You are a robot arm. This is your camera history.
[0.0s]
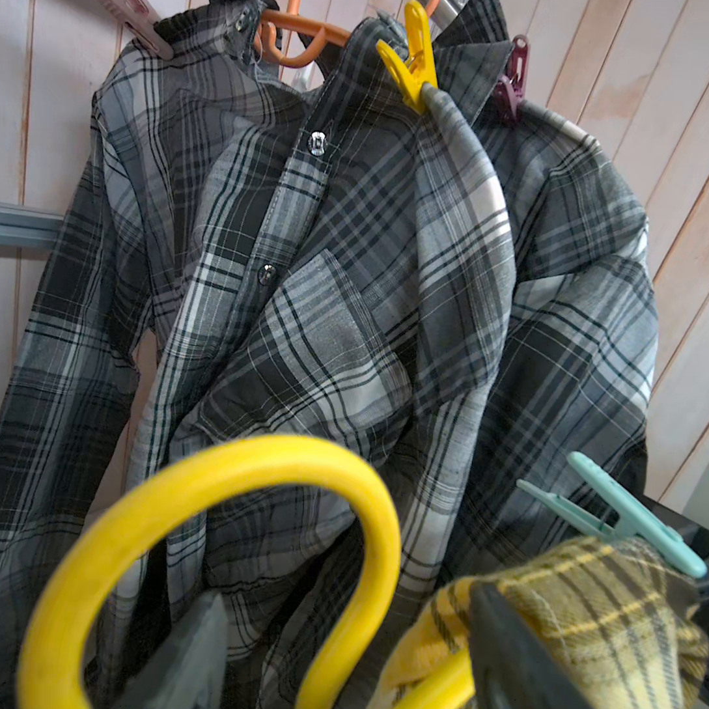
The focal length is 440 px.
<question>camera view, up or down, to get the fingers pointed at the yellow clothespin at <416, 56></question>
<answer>Up.</answer>
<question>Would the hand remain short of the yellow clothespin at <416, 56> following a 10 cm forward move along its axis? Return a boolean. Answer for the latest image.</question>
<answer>True</answer>
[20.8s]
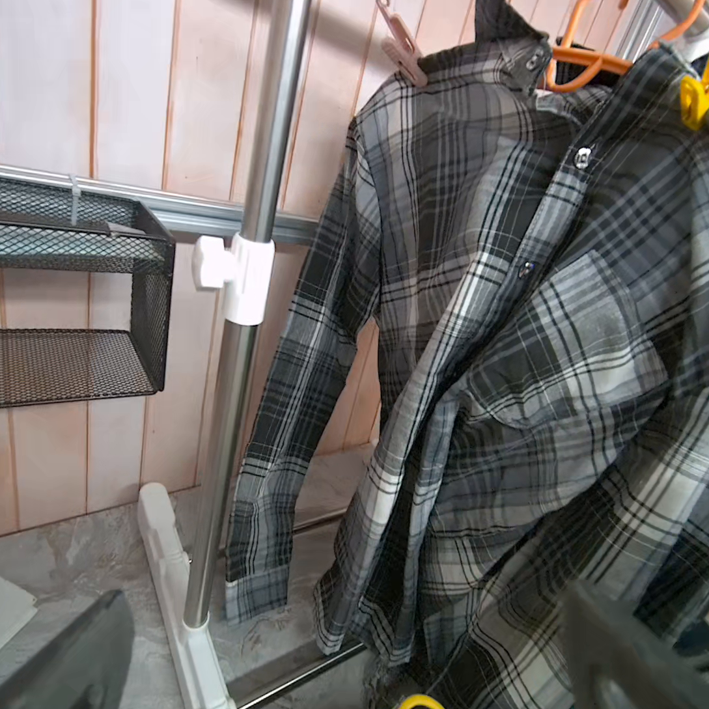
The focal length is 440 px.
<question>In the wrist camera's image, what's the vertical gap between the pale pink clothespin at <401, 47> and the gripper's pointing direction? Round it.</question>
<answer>Approximately 14 cm up.</answer>
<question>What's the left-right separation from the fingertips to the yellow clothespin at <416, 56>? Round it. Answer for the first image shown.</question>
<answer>3 cm right, roughly.</answer>
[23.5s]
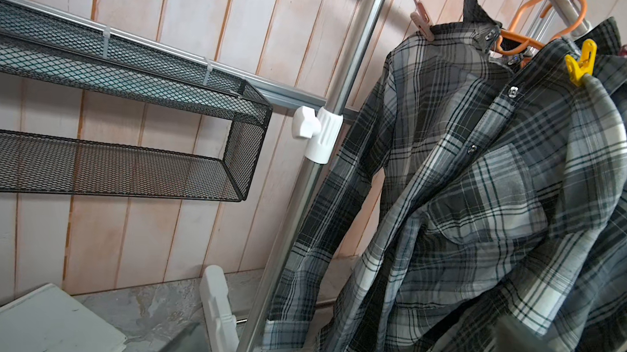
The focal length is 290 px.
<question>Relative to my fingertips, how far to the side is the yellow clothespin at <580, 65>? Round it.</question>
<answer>Roughly 24 cm right for the yellow clothespin at <580, 65>.</answer>
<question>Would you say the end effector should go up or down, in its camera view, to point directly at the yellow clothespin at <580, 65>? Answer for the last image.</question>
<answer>Go up to aim at the yellow clothespin at <580, 65>.</answer>
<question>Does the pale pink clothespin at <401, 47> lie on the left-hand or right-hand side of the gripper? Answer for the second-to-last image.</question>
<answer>That's right.</answer>
